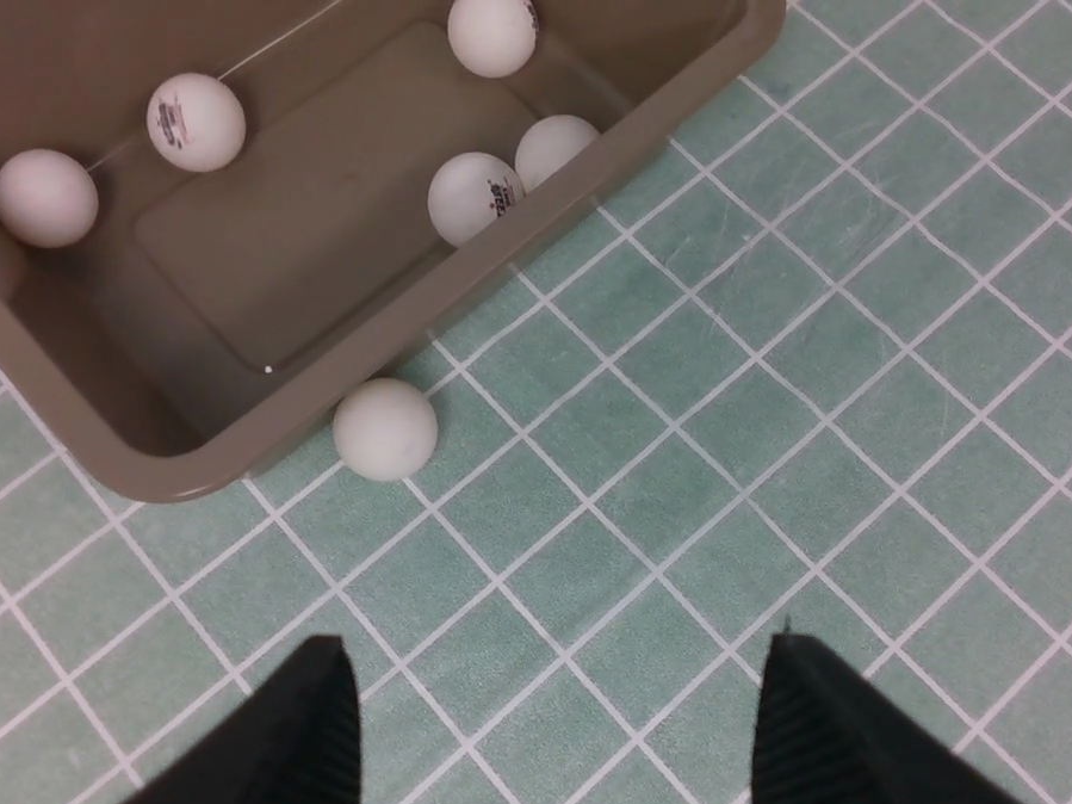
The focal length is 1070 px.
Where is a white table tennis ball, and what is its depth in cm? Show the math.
Position in the image: (44, 186)
Edge pixels: (45, 149), (45, 247)
Size in the image = 247 - 149 = 98 px
True size ≈ 4.0 cm
Distance from the camera = focal length × true size / size in the image = 1070 × 4.0 / 98 = 43.7 cm
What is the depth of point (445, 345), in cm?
44.9
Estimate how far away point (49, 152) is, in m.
0.449
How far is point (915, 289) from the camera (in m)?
0.462
